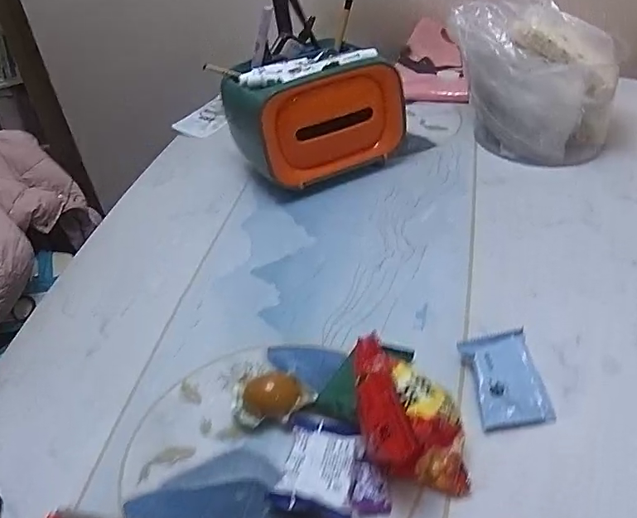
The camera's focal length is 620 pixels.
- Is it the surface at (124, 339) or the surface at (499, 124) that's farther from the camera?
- The surface at (499, 124), by depth.
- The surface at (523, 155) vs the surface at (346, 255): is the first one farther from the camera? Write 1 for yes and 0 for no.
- 1
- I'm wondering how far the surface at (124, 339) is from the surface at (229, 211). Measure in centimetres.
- Looks like 22.9 centimeters.
